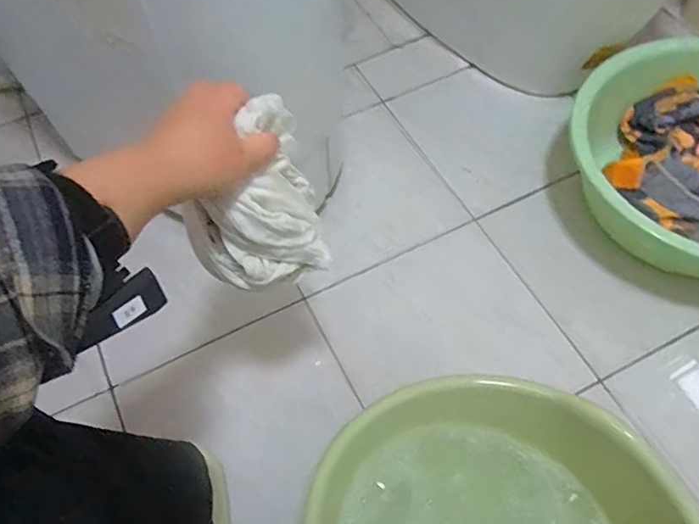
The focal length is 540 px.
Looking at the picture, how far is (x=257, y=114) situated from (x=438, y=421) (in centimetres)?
38.9

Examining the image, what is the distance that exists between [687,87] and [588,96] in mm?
188

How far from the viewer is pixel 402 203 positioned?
0.917m

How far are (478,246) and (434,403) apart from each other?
334 mm

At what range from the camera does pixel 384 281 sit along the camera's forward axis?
843 millimetres

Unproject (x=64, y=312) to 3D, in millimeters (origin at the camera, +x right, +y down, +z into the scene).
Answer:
(-154, 28, 285)

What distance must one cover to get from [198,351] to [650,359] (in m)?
0.643

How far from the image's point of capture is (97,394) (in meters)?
0.737

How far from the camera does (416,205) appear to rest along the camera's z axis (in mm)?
917

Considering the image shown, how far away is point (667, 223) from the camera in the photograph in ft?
2.733

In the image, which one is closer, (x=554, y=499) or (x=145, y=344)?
(x=554, y=499)

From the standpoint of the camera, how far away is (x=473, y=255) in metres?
0.855

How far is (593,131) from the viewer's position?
928mm

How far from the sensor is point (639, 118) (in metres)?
0.925

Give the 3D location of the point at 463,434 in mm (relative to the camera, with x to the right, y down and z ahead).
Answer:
(130, 198, 607)

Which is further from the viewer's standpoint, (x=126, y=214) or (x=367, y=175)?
(x=367, y=175)

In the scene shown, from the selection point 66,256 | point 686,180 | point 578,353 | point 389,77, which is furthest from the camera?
point 389,77

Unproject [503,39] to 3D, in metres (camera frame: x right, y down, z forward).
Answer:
(0.287, -0.413, 1.046)

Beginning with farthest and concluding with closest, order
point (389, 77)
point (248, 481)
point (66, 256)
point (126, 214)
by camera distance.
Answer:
point (389, 77)
point (248, 481)
point (126, 214)
point (66, 256)

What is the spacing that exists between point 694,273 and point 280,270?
64.7 cm

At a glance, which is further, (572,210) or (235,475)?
(572,210)

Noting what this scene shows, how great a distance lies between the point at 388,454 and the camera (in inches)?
23.21

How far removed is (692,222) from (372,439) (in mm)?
591
